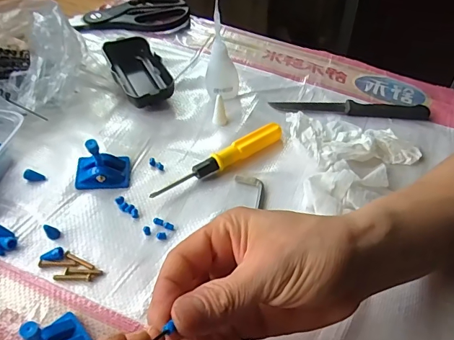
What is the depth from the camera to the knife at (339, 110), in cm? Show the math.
Edges: (269, 104), (430, 114)
Physical span parallel to the image plane: about 17.9 cm
Span in pixels = sqrt((430 - 269)^2 + (114 - 104)^2) = 161 px
Focal length: about 410 px
Depth = focal length * physical span / span in pixels = 410 * 17.9 / 161 = 45.6 cm
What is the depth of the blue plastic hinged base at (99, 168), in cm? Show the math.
Edges: (77, 164), (131, 164)
Physical span parallel to the image plane: about 4.7 cm
Span in pixels = 131 - 77 = 54 px
Depth = focal length * physical span / span in pixels = 410 * 4.7 / 54 = 35.7 cm
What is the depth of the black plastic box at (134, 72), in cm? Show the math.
Edges: (117, 39), (159, 104)
Physical span parallel to the image plane: about 8.6 cm
Span in pixels = sqrt((159 - 117)^2 + (104 - 39)^2) = 77 px
Depth = focal length * physical span / span in pixels = 410 * 8.6 / 77 = 45.8 cm
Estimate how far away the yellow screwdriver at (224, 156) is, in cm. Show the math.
Edges: (152, 198), (280, 127)
Physical span parallel to the image plane: about 13.8 cm
Span in pixels = sqrt((280 - 152)^2 + (198 - 127)^2) = 146 px
Depth = focal length * physical span / span in pixels = 410 * 13.8 / 146 = 38.8 cm
